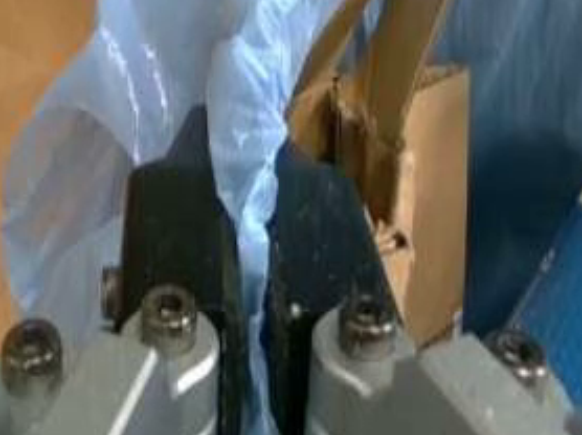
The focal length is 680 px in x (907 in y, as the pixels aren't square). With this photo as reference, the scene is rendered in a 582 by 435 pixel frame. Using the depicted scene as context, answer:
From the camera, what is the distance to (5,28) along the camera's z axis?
38.62 inches

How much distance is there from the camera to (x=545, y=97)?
0.700 ft

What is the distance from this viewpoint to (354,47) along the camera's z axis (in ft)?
0.540

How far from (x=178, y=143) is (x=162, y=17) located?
2.5cm

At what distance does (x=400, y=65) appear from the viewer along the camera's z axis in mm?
158

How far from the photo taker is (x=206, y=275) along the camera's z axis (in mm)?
92

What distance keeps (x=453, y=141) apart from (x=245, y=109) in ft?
0.338

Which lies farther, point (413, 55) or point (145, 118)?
point (413, 55)

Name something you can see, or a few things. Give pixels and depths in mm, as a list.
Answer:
- torn brown carton (396, 147): 162 mm

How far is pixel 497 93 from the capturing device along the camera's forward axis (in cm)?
21.4

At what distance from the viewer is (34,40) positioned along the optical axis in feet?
3.290

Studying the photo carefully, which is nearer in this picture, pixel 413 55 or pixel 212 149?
pixel 212 149

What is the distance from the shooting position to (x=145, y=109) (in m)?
0.127

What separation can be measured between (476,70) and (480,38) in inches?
0.40

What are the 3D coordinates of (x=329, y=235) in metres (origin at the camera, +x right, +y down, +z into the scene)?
(0.005, 0.002, 0.102)

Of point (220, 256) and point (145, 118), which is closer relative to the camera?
point (220, 256)

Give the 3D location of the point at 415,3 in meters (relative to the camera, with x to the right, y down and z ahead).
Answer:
(0.027, -0.036, 0.155)
